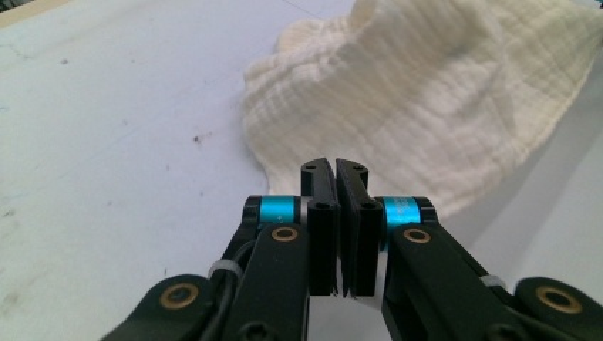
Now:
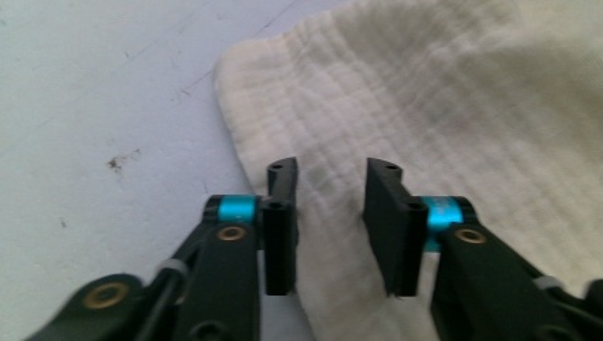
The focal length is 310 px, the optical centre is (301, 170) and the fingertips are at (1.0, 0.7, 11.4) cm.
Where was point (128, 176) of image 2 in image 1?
[205, 146]
